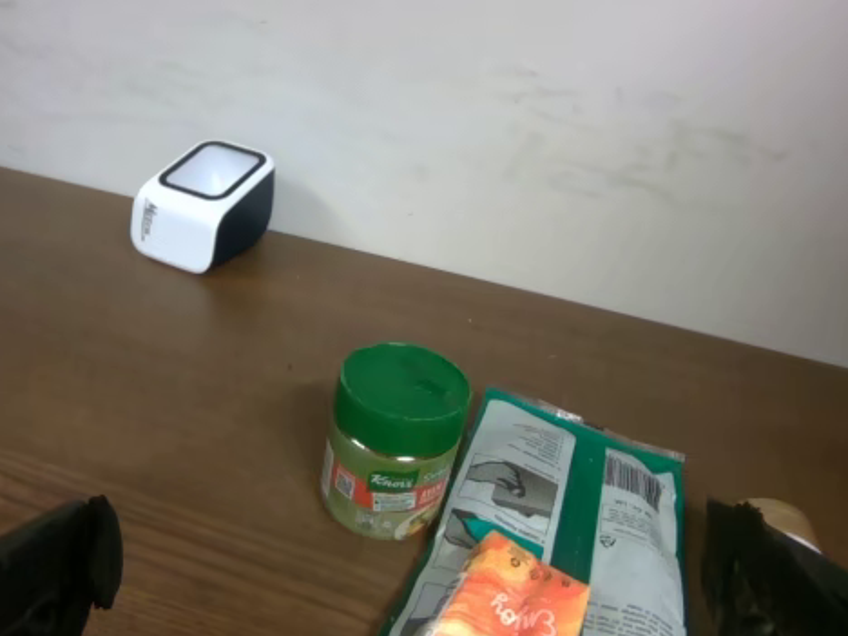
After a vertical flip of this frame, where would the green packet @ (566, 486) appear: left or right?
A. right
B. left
A. right
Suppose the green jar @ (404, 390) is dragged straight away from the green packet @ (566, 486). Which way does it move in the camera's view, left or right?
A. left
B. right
A. left
